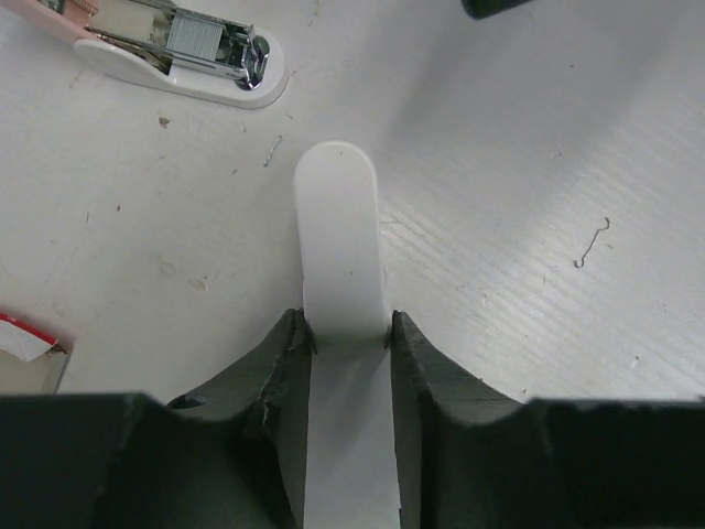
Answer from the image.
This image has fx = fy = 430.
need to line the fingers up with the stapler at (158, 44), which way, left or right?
left
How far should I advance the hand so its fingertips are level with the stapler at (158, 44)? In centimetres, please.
6.2 cm
